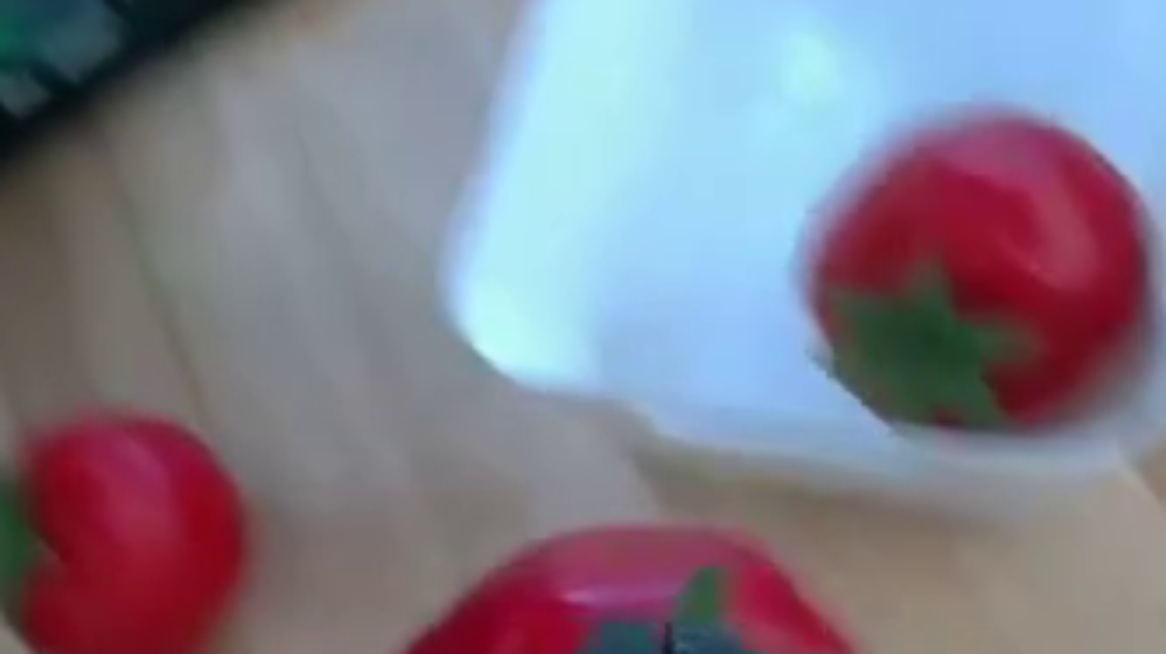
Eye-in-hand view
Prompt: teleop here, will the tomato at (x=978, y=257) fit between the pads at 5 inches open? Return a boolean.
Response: true

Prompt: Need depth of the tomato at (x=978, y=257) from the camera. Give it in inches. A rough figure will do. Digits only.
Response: 8

